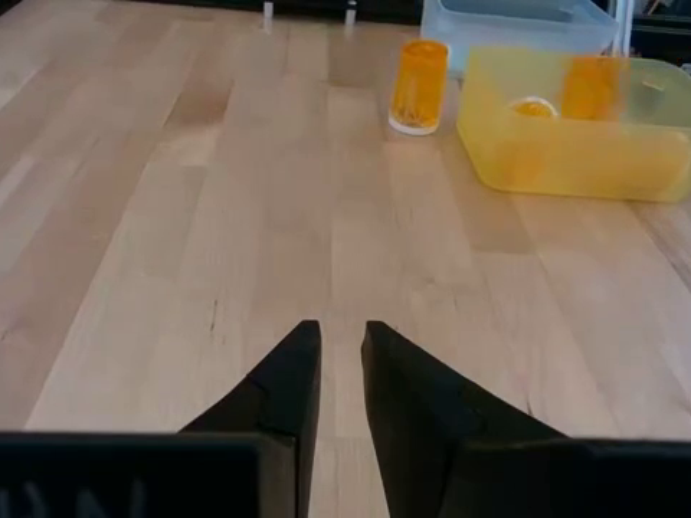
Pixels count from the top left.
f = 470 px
<question>sideways offset the yellow bin seen at (637, 153) vs gripper
(a) left 232mm (b) right 232mm</question>
<answer>b</answer>
